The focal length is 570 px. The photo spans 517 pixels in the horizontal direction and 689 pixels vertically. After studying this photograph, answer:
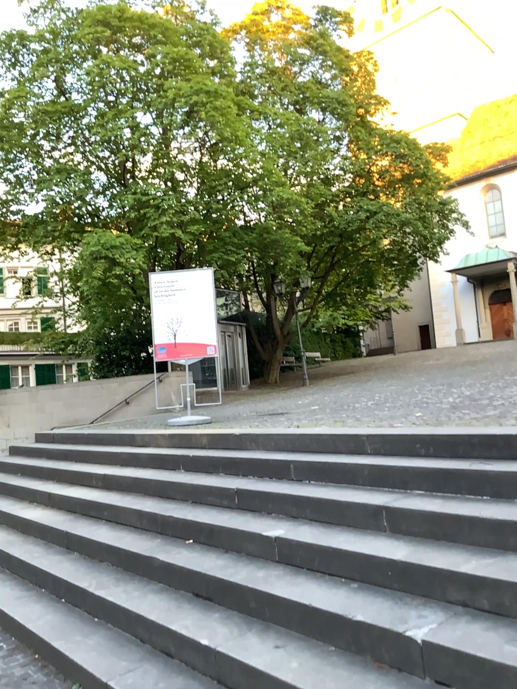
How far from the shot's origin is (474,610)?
229cm

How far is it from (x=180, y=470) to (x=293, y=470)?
4.00 feet

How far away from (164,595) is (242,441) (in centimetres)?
161

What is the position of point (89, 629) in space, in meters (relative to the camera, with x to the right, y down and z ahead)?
(-0.97, 1.69, 3.29)

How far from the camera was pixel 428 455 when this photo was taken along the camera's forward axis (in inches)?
136

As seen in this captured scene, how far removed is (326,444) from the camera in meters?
4.12

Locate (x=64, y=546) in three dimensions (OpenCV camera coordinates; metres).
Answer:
(-1.48, 1.61, 4.40)

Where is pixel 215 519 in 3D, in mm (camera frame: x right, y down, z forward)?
(-275, 1199, 3754)

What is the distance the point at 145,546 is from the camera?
3.89m

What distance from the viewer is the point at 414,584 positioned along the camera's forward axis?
253 cm

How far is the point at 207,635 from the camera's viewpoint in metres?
2.69

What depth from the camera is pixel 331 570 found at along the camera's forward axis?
2879mm

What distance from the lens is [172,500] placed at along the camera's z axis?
4383mm

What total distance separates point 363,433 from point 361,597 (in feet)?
4.78

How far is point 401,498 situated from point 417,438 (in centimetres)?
54

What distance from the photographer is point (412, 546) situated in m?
2.71
